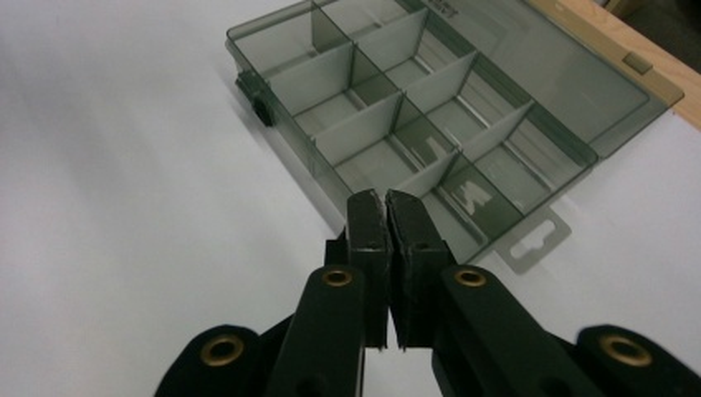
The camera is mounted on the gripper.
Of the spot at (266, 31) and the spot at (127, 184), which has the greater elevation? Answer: the spot at (266, 31)
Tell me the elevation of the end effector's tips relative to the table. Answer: 9.5 cm
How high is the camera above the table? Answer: 19.8 cm
